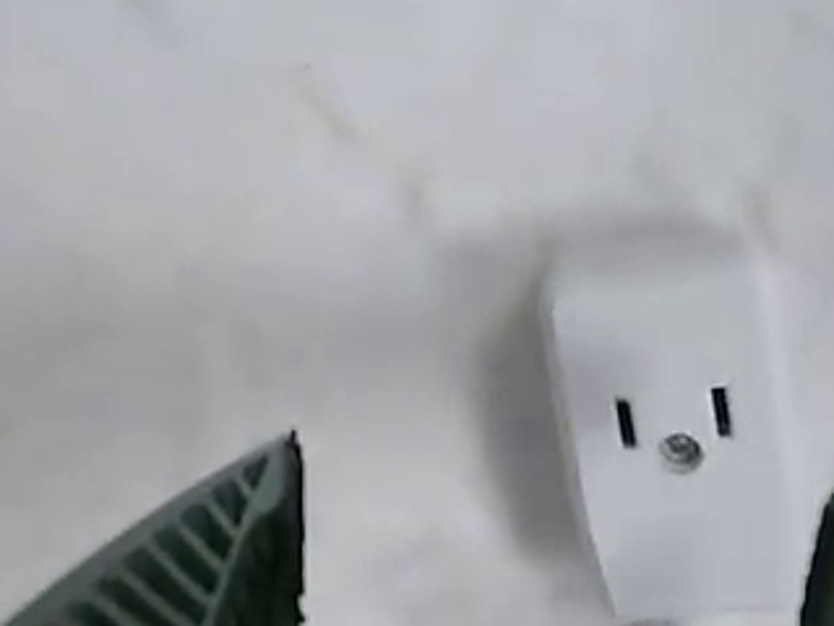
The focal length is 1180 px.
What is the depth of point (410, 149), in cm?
15.2
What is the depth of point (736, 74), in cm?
14.6
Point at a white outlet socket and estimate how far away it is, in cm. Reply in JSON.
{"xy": [671, 421], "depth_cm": 15.3}
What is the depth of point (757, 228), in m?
0.15
